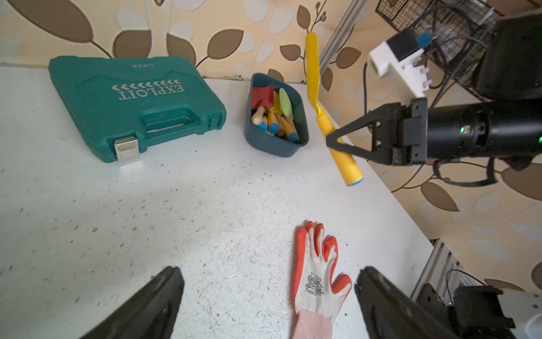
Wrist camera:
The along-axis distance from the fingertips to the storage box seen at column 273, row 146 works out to 0.37 m.
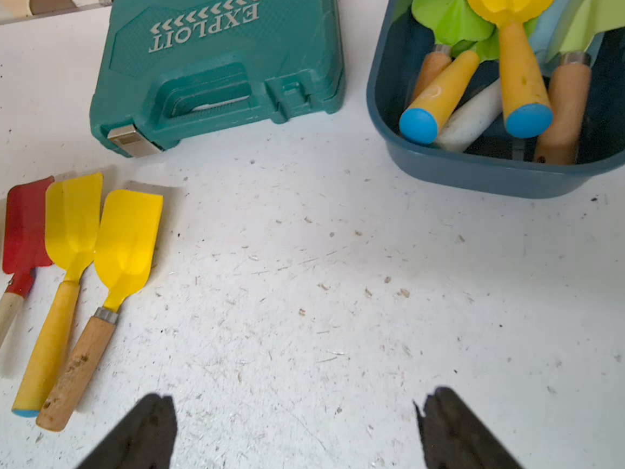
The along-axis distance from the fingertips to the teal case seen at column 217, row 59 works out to 0.28 m.
